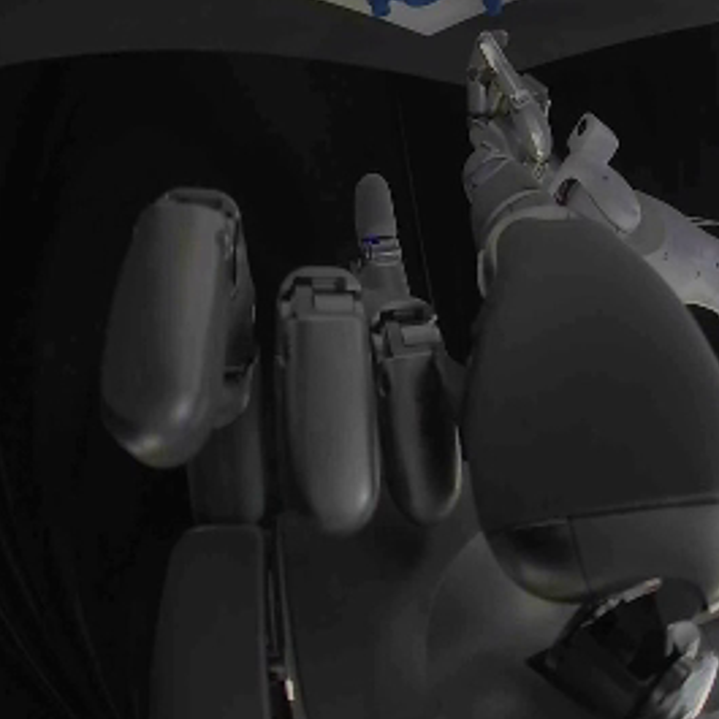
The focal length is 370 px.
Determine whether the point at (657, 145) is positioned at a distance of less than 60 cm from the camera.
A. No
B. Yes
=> A.
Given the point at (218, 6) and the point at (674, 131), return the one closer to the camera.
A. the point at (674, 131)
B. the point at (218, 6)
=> B.
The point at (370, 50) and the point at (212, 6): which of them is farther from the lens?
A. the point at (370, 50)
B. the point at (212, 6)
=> A.
